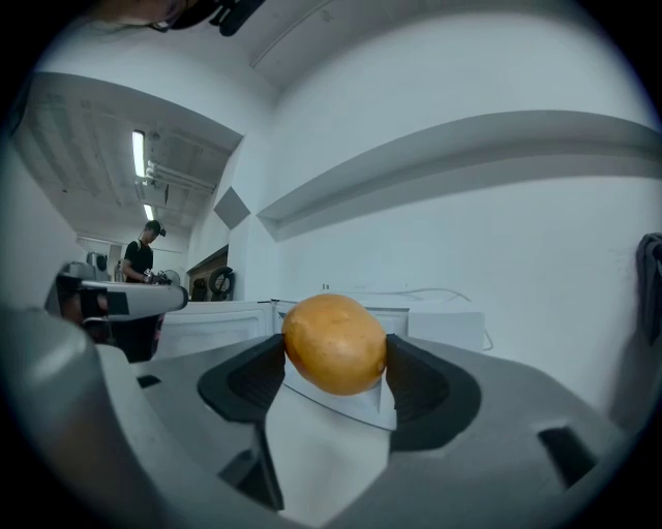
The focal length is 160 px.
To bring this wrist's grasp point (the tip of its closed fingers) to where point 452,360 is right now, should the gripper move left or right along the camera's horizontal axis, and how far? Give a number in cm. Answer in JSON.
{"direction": "right", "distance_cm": 5.8}

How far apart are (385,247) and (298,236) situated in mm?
494

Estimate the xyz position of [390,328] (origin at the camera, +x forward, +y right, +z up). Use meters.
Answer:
(0.227, 0.091, -0.107)

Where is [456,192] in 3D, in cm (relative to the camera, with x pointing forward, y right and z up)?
(41.3, 41.0, 22.5)

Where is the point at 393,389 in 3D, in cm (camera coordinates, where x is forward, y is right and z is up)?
(7.3, 3.6, -7.6)

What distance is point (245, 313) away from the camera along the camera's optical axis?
33.4cm

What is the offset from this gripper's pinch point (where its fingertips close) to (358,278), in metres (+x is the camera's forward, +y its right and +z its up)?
(0.498, 0.109, -0.018)

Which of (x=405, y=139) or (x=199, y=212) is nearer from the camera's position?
(x=405, y=139)

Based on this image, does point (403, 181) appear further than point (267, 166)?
No

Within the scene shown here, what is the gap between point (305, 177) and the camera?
62.4 cm

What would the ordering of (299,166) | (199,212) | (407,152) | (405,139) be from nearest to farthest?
1. (405,139)
2. (407,152)
3. (299,166)
4. (199,212)

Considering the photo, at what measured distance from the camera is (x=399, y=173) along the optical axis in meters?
0.539

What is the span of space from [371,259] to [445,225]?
28.1 cm

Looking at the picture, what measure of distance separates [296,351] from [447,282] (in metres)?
0.501

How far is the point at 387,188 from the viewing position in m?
0.567

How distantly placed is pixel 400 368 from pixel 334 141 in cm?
72.6

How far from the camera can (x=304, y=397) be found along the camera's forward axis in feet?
1.001

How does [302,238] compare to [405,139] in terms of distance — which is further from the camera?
[302,238]

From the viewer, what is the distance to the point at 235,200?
84.6cm

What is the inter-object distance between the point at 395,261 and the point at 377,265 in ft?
0.230

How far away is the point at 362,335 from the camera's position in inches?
3.21

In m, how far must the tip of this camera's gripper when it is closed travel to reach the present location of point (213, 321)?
0.318

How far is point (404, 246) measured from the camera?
51.0cm

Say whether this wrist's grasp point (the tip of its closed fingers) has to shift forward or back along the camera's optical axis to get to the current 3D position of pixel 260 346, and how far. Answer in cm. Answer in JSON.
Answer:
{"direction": "back", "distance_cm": 3.6}

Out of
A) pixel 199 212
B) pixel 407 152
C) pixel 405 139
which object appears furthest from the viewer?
pixel 199 212

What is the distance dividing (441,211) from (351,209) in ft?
1.175

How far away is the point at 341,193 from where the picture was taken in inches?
27.57
